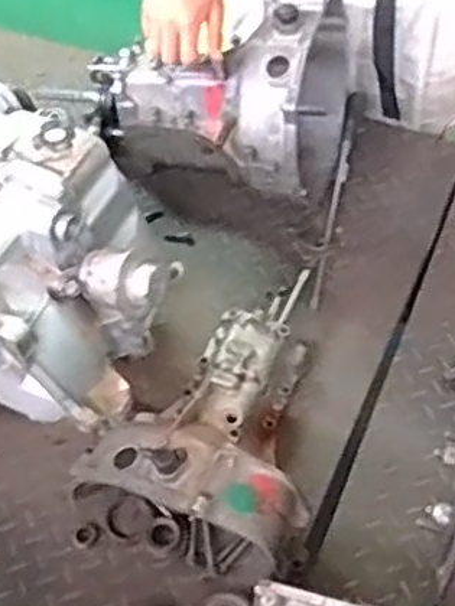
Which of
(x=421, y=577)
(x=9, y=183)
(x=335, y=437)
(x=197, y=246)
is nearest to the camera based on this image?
(x=9, y=183)

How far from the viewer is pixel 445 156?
1.286 metres

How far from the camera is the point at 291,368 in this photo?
1050 millimetres

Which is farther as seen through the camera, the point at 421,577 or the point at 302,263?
the point at 302,263

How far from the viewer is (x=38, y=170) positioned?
784 mm

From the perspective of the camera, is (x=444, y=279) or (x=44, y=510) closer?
(x=44, y=510)

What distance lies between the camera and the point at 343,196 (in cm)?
123.7

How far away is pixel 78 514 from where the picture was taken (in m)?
0.973

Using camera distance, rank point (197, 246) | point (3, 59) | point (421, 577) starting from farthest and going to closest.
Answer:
point (3, 59), point (197, 246), point (421, 577)

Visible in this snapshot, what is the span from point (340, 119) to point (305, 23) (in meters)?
0.252

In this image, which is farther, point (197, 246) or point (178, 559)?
point (197, 246)

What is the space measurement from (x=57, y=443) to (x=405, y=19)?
0.789 m

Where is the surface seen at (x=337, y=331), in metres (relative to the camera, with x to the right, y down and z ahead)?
(0.152, 0.039, 1.127)

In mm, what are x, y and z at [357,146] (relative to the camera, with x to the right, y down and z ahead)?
(204, -247, 1298)

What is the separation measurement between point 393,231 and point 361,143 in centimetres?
18.0

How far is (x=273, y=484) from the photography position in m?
0.852

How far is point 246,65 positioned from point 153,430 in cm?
50.6

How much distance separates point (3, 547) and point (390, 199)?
0.743 m

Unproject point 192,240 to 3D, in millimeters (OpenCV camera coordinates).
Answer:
(-53, -95, 1233)

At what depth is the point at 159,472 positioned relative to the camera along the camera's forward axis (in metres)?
0.858

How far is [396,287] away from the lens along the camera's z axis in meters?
1.153

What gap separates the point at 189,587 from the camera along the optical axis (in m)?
0.915

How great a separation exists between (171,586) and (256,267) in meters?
0.472
